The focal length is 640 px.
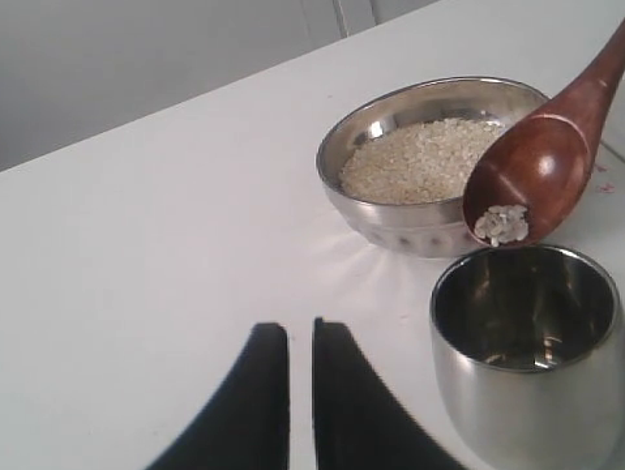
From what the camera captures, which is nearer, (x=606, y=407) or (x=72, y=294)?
(x=606, y=407)

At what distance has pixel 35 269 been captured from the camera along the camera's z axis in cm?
58.1

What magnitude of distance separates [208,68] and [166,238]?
0.525 metres

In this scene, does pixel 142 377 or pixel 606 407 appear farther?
pixel 142 377

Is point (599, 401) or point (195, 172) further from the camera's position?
point (195, 172)

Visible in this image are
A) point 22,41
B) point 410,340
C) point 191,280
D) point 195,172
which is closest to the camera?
point 410,340

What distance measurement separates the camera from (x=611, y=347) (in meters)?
0.281

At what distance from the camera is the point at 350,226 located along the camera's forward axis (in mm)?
504

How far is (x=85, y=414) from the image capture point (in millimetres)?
450

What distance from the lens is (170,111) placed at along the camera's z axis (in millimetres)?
753

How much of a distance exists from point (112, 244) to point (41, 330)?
0.320 ft

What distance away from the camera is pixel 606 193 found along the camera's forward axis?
0.457 metres

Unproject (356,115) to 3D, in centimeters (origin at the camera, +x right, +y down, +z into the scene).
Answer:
(3.5, -9.3, 49.6)

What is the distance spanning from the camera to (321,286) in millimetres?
468

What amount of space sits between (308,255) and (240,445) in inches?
16.50

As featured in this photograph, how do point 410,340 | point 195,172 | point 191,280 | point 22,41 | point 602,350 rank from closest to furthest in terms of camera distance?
point 602,350, point 410,340, point 191,280, point 195,172, point 22,41

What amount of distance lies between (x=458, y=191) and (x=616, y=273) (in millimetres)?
110

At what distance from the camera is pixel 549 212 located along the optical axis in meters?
0.375

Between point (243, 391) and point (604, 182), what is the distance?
1.435ft

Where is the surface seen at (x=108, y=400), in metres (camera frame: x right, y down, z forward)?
(-0.142, 0.114, 0.451)

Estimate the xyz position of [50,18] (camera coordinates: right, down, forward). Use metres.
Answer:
(-0.381, -0.313, 0.909)

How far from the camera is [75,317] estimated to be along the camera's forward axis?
517 mm

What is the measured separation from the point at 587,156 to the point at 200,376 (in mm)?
281
